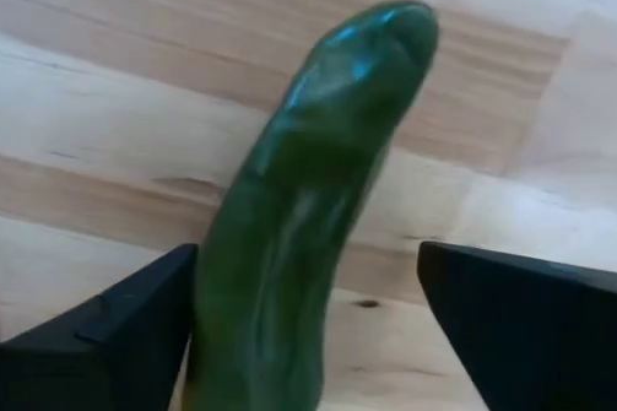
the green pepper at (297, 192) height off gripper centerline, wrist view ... up by 3 centimetres
